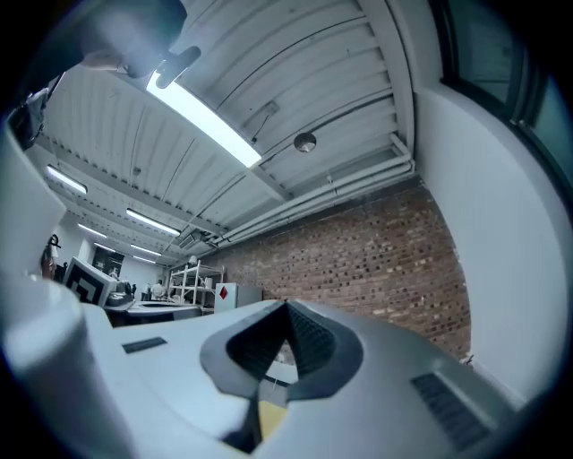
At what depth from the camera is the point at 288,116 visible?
1082mm

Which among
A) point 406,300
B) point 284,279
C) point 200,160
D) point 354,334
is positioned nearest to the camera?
point 354,334

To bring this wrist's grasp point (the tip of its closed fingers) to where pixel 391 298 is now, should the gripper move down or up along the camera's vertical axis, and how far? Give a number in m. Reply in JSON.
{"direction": "down", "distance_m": 0.634}

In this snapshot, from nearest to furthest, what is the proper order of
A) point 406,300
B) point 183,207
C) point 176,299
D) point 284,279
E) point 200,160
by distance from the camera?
point 406,300, point 200,160, point 284,279, point 183,207, point 176,299

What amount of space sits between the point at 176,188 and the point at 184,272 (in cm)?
196.0

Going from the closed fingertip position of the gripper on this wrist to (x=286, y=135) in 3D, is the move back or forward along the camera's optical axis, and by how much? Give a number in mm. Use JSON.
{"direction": "forward", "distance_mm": 1168}

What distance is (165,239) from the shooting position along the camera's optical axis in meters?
3.102

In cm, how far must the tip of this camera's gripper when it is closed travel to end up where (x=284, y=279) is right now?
191.8

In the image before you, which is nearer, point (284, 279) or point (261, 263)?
point (284, 279)

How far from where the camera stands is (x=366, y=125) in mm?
1122

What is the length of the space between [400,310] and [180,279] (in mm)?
5460

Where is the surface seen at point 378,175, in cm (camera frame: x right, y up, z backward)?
(103.7, 63.1, -131.0)

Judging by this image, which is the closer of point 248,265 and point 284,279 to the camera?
point 284,279

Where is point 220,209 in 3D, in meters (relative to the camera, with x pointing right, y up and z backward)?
(-1.252, 0.398, -2.375)

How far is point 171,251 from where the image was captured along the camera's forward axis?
390.0cm

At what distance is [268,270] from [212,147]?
1867mm

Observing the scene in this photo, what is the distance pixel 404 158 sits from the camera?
1.057m

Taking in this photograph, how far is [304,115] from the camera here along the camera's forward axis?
3.543 ft

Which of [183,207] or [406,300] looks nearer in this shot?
[406,300]

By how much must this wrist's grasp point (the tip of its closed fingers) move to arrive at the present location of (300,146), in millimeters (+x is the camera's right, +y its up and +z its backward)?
(115, 747, -903)

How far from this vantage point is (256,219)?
6.844ft

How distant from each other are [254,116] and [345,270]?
1.900 meters

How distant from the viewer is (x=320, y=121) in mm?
1132

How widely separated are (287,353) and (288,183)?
2.373m

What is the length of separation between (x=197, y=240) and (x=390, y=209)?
3.794 m

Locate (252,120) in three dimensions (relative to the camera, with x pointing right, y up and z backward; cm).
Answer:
(-33.8, 108.1, -109.4)

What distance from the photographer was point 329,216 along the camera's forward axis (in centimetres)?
185.7
